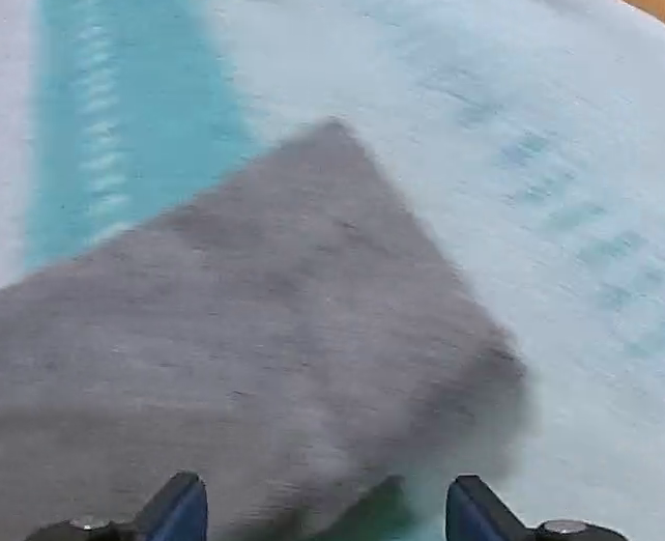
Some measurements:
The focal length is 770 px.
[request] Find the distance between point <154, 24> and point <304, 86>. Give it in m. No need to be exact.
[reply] 0.14 m
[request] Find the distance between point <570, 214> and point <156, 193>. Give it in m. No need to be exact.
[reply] 0.16 m
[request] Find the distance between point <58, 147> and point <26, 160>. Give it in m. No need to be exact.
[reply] 0.02 m
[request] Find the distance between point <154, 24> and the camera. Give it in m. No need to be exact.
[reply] 0.42 m
